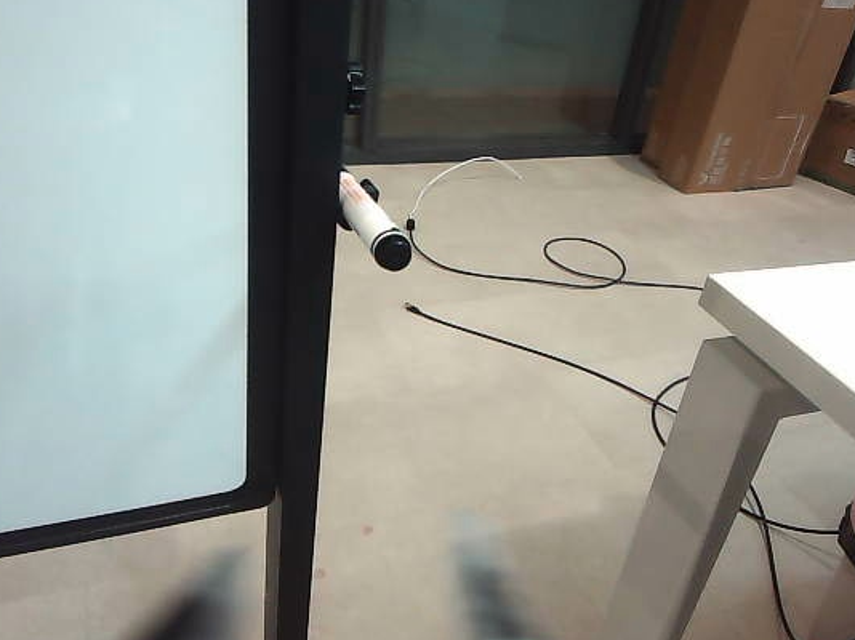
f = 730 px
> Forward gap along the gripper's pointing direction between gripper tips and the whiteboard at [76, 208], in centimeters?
That'd be 19.3 centimeters.
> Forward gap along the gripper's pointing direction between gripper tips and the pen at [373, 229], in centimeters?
That'd be 18.9 centimeters.
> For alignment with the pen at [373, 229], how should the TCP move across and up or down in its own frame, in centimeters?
The in-plane displacement from the gripper axis to the pen at [373, 229] amounts to 1.3 centimeters to the left and 5.3 centimeters down.
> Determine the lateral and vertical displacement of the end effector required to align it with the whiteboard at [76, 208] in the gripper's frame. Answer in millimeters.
Shift 130 millimeters to the left and 47 millimeters down.
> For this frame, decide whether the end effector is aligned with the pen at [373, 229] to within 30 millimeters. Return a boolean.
false
